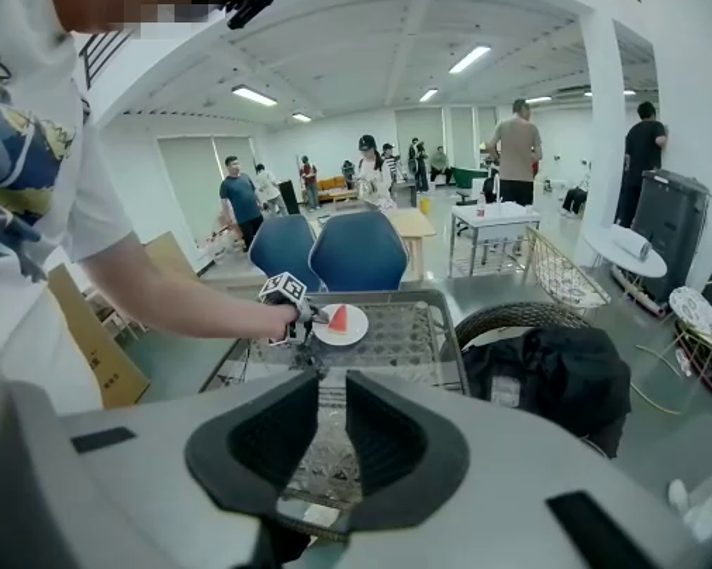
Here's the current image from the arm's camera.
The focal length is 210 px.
Looking at the surface at <410, 302> and the surface at <208, 220>, the one further back is the surface at <208, 220>.
Looking at the surface at <262, 189> and the surface at <149, 207>, the one further back is the surface at <262, 189>.
Looking at the surface at <310, 334> and the surface at <234, 210>, the one further back is the surface at <234, 210>.
In camera coordinates, the surface at <345, 288> has a depth of 1.01 meters.
